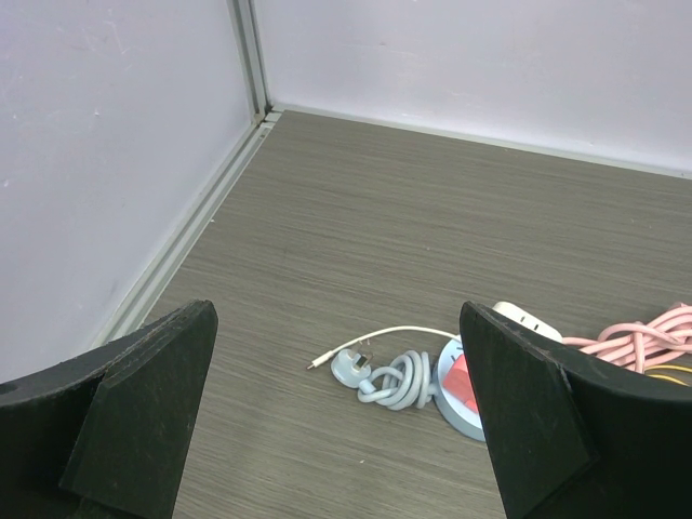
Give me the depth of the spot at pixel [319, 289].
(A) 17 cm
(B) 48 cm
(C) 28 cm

(B) 48 cm

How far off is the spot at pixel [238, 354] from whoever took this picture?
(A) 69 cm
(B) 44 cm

(B) 44 cm

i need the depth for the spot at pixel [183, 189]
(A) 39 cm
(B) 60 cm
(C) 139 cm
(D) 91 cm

(B) 60 cm

